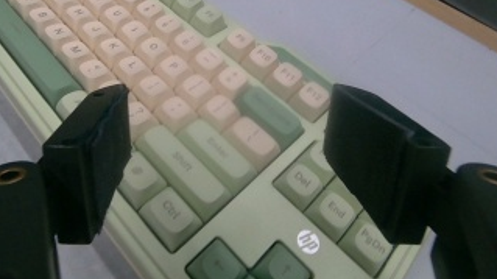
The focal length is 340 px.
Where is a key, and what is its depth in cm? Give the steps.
Position in the image: (207, 145)
Edge pixels: (188, 125), (246, 183)
Span in the image = √((246 − 188)² + (183 − 125)²) = 82 px
Real span ≈ 4.0 cm
Depth = focal length × real span ÷ span in the image = 340 × 4.0 ÷ 82 = 16.6 cm
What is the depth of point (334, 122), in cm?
9.8
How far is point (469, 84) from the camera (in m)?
0.290
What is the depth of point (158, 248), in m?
0.139
